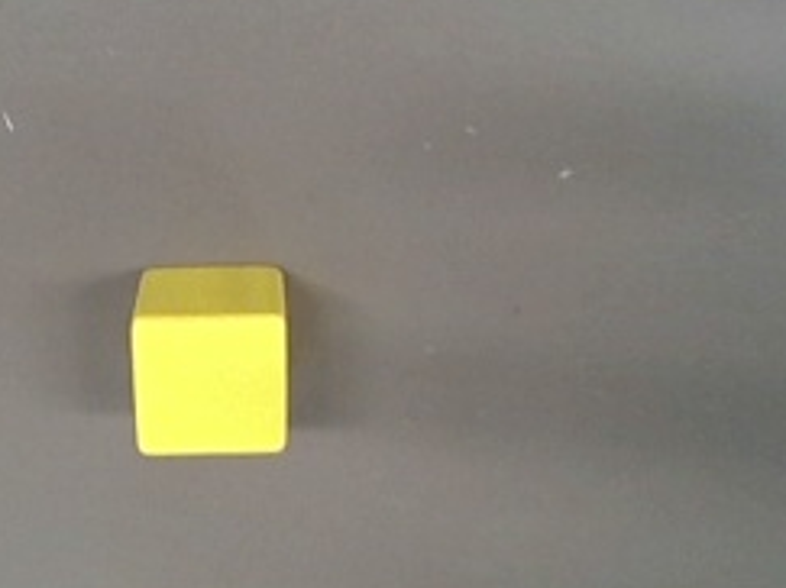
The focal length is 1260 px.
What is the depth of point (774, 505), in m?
0.468
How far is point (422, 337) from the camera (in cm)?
45.1
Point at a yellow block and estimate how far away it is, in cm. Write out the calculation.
Location: (208, 324)
Edge pixels: (210, 269), (210, 453)
Apparent span = 453 - 269 = 184 px
Physical span ≈ 6.2 cm
Depth = focal length * physical span / apparent span = 1260 * 6.2 / 184 = 42.5 cm
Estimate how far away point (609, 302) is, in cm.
44.4
